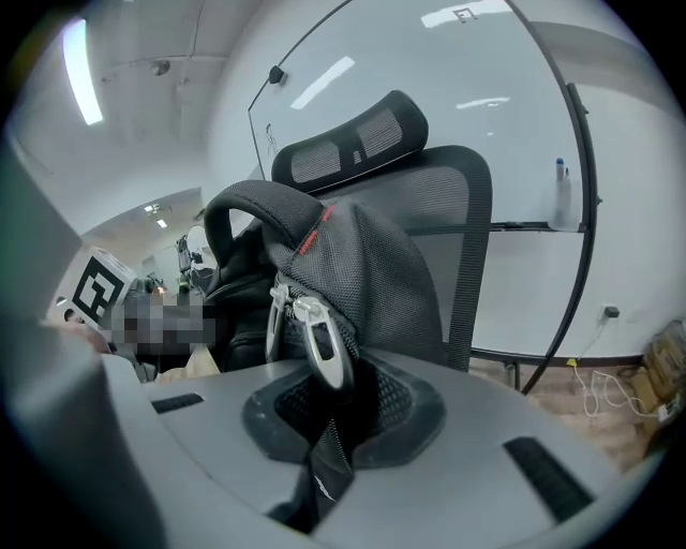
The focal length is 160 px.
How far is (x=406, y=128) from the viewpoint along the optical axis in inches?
8.60

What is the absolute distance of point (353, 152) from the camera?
1.019 feet

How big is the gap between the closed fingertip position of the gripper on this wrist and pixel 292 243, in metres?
0.078

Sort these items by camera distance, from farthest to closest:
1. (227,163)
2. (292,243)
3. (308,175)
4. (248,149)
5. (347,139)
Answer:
(227,163), (248,149), (308,175), (347,139), (292,243)

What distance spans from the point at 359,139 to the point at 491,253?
524 millimetres

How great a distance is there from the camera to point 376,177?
303 mm

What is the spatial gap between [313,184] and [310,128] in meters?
0.344

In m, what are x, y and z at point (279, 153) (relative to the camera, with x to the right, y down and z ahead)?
(-0.173, -0.295, 0.343)

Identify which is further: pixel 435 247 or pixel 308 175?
pixel 308 175

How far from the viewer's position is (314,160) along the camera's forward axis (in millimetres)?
349

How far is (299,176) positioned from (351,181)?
13.6 centimetres

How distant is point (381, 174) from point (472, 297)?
0.297 metres

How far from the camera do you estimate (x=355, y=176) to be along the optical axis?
0.318 meters

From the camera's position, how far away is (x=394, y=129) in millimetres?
235

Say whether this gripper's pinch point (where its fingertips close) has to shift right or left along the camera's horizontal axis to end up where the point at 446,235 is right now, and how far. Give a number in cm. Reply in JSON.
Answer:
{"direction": "right", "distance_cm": 19.5}

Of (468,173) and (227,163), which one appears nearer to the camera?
(468,173)

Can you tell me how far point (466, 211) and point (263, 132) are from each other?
983 millimetres

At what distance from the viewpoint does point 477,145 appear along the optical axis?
0.790 feet

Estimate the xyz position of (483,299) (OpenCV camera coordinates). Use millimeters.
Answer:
(534, 119, 515)

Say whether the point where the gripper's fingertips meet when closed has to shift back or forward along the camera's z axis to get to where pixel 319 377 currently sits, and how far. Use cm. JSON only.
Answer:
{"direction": "back", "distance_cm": 3.2}

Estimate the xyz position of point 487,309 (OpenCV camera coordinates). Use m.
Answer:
(0.561, 0.161, 0.519)

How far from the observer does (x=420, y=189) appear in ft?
0.896

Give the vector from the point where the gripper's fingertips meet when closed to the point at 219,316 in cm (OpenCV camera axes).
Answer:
(-15.1, 0.6, 5.9)

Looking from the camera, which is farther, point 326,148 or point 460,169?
point 326,148

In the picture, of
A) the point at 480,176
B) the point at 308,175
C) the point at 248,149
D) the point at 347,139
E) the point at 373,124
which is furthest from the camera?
the point at 248,149

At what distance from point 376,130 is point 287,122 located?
534 millimetres

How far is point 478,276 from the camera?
242mm
